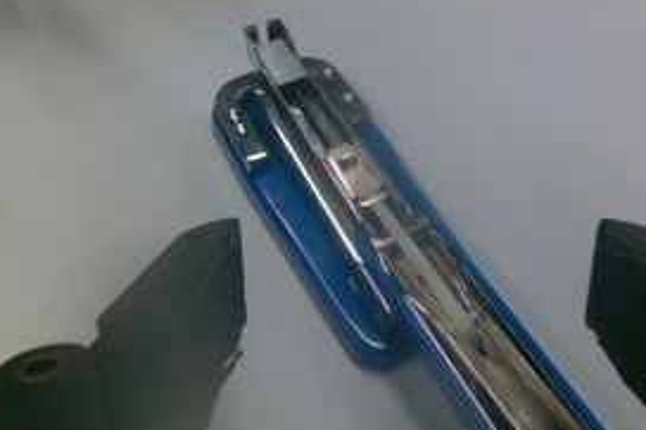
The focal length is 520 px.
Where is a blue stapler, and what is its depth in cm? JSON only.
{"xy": [409, 300], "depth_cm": 14.0}
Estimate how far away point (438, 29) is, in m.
0.262
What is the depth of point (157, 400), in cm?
6.5
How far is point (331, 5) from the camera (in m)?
0.273
